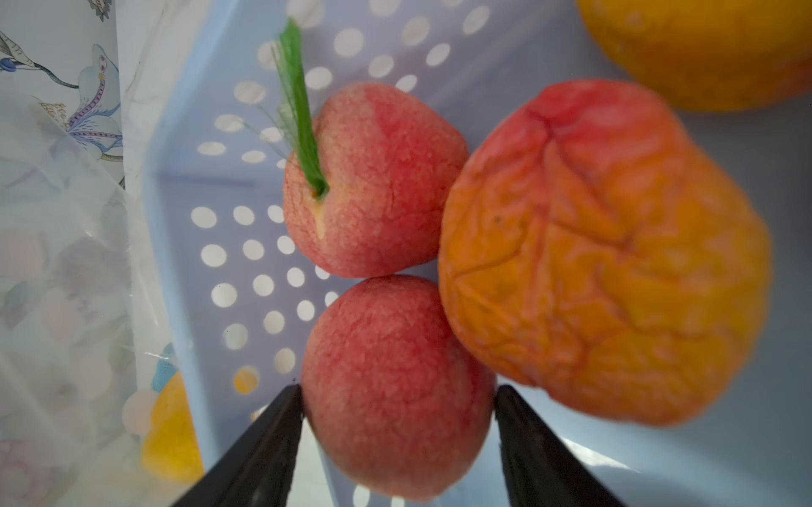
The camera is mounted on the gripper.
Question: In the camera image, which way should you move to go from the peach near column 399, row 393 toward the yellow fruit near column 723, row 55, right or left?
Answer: right

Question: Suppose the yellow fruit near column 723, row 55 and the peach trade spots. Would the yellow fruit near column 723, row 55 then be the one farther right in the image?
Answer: no

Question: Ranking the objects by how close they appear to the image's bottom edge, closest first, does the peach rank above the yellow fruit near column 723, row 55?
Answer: yes

